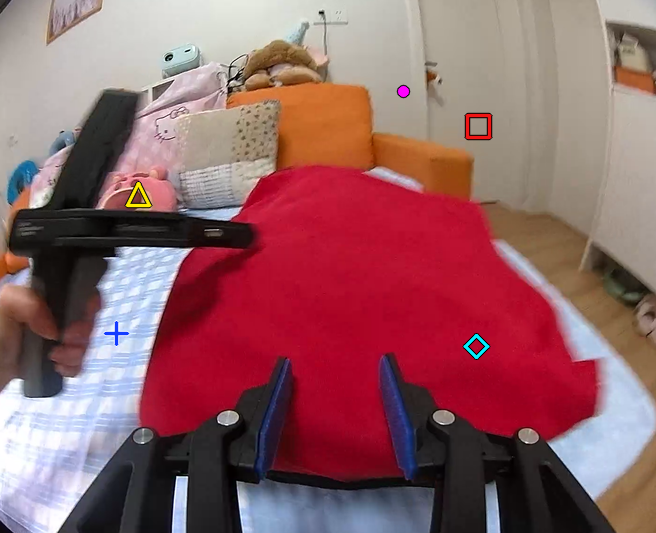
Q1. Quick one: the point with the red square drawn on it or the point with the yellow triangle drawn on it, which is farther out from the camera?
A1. the point with the red square drawn on it

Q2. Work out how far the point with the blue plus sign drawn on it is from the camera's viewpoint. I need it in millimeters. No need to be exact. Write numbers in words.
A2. three hundred eighty millimetres

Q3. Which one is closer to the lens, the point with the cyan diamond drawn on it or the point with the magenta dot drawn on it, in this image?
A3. the point with the cyan diamond drawn on it

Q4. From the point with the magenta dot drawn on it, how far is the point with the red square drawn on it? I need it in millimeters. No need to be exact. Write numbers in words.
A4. six hundred ninety-one millimetres

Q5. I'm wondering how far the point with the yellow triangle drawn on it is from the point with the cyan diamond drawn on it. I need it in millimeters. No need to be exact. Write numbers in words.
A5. one thousand sixty-one millimetres

